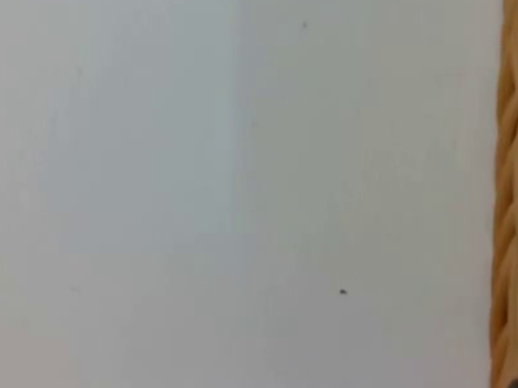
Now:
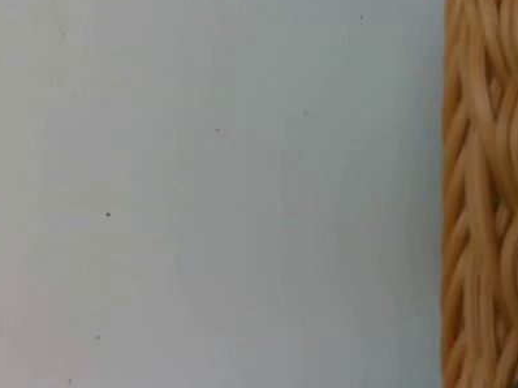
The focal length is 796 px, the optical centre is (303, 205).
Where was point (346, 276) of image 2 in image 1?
out of view
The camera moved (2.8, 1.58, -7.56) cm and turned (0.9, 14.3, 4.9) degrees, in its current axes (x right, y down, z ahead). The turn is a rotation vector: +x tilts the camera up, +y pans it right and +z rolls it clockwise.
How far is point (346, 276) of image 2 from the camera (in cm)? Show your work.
Same point in image 1: out of view, so can't triangulate
Depth by eye ≈ 26.7 cm
